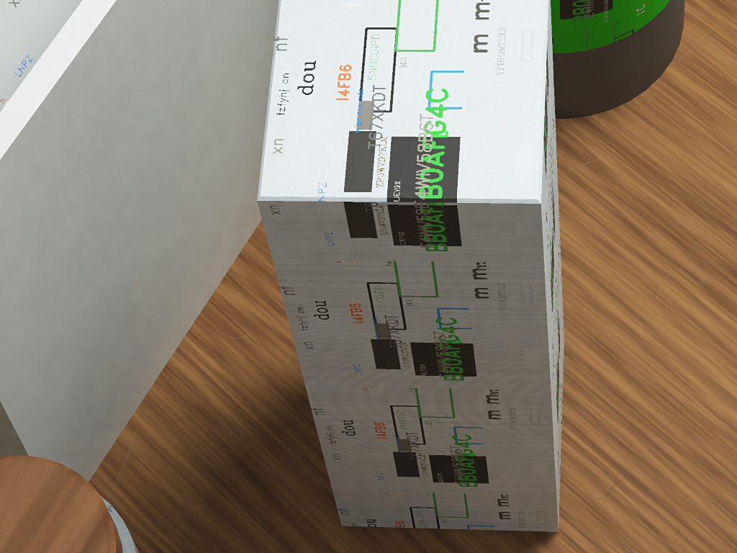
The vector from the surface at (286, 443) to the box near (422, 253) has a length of 188 millimeters.
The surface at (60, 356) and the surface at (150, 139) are 71 millimeters apart.
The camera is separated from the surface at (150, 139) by 686 millimeters.
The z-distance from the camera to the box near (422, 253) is 574 millimeters.
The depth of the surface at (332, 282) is 590 millimeters.
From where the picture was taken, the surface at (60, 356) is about 690 millimeters away.
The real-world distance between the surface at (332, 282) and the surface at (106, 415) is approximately 173 millimeters.
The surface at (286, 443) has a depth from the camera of 748 millimeters.
